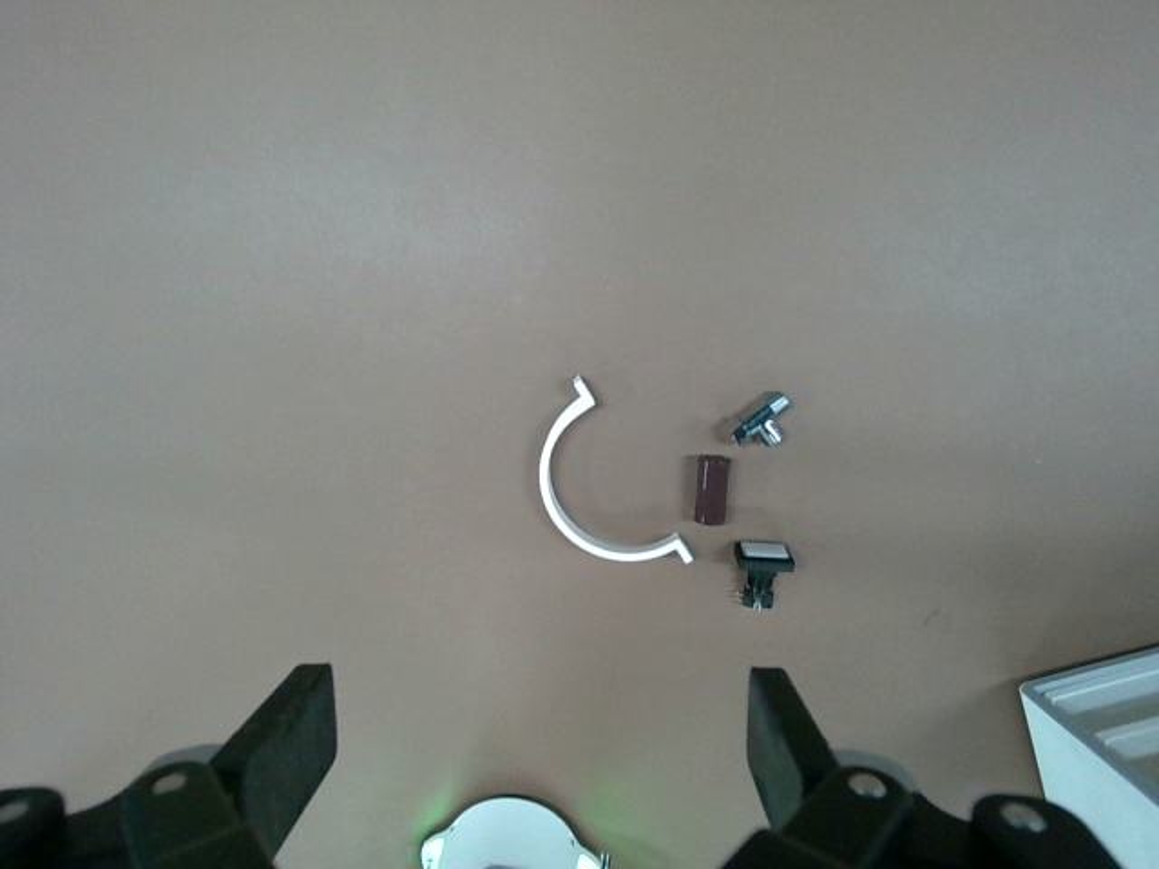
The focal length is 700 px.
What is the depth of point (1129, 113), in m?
0.587
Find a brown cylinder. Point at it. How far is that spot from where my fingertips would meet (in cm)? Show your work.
Where the fingertips would meet: at (541, 707), depth: about 16.4 cm
Brown cylinder: at (710, 511), depth: about 64.1 cm
Forward = object depth - fingertip depth = 64.1 - 16.4 = 47.7 cm
Right of the fingertips: about 12.5 cm
Down from the fingertips: about 0.1 cm
Total distance = sqrt(forward^2 + right^2 + down^2) = sqrt(47.7^2 + 12.5^2 + 0.1^2) = 49.3 cm
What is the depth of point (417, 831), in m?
0.742
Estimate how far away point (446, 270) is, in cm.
63.2
